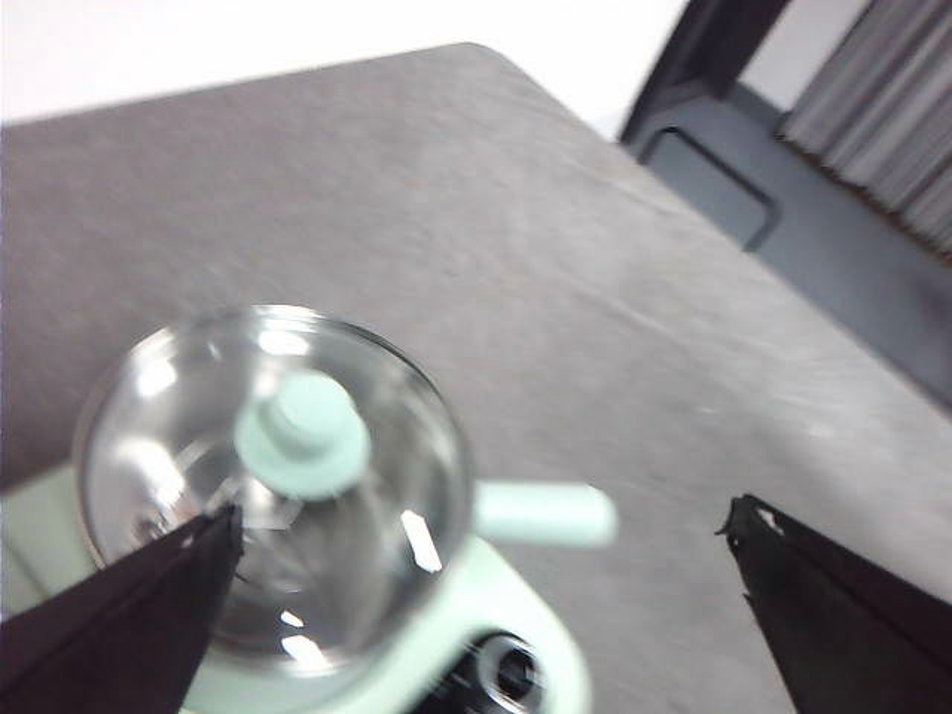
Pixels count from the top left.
Which way to the lid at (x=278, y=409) from the tool tip, left or right?
Left.
Would a 6.8 cm advance of the TCP along its approach vector fall short of the lid? Answer yes or no.
yes
